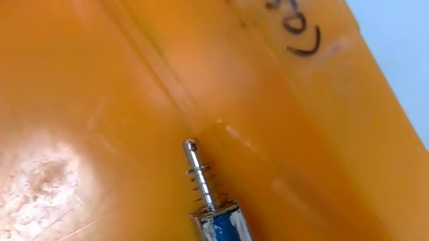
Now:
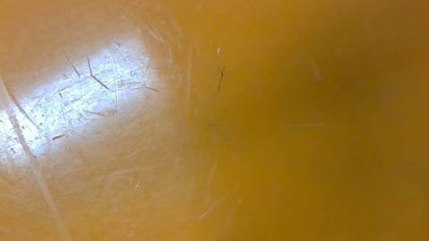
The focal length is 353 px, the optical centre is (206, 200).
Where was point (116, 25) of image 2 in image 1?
out of view
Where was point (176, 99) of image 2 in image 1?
out of view
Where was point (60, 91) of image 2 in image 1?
out of view
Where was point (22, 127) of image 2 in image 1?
out of view
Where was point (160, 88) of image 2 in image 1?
out of view
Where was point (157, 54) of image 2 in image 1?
out of view
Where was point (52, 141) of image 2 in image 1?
out of view
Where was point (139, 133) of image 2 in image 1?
out of view
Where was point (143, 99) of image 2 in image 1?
out of view
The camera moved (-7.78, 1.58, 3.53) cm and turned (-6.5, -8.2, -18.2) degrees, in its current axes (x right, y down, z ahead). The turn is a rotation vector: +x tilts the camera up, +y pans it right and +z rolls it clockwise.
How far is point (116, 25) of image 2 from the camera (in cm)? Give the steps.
Match in image 1: out of view, so can't triangulate
Estimated depth ≈ 8.4 cm
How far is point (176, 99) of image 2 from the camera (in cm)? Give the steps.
Match in image 1: out of view, so can't triangulate
Estimated depth ≈ 8.8 cm
